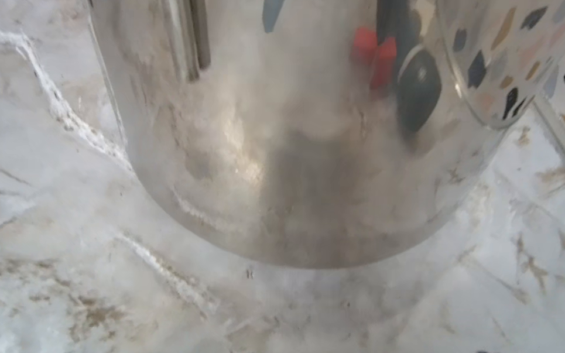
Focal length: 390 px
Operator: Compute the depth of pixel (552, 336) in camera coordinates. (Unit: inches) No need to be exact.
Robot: Its depth is about 8 in.
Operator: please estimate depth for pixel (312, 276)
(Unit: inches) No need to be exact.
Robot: Pixel (312, 276) sits about 8 in away.
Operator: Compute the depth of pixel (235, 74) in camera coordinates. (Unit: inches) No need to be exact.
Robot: 5 in from the camera.
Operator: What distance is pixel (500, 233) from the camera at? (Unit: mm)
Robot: It's about 238 mm away.
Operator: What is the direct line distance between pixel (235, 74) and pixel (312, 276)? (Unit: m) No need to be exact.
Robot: About 0.12 m apart.
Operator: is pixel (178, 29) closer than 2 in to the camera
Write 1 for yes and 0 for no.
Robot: 0
